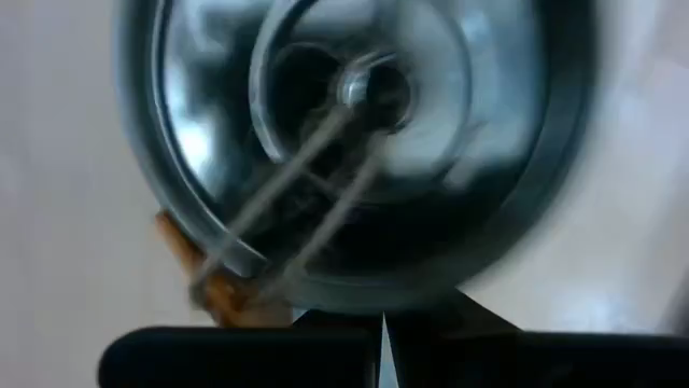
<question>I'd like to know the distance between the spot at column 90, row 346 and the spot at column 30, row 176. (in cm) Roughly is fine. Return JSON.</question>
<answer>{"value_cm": 7}</answer>
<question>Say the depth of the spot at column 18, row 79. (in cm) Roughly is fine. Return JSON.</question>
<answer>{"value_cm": 12}</answer>
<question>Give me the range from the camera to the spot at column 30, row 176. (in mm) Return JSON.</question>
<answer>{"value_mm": 128}</answer>
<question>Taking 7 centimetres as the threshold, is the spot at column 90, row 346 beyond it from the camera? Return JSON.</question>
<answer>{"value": true}</answer>
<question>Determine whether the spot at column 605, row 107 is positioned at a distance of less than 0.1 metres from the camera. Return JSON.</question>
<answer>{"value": false}</answer>
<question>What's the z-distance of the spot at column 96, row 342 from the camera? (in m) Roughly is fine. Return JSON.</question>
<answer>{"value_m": 0.15}</answer>
